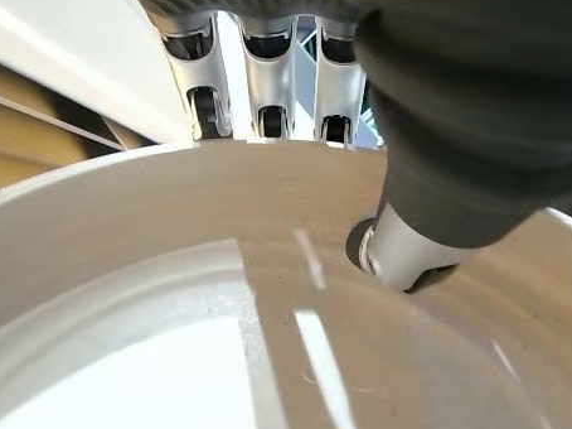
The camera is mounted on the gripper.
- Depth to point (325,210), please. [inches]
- 4.9 inches
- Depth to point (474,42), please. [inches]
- 2.0 inches
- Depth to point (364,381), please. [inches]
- 4.2 inches
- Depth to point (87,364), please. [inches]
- 4.0 inches
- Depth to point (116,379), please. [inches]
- 3.9 inches
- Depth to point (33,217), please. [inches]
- 3.9 inches
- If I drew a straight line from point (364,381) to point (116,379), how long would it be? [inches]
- 2.5 inches
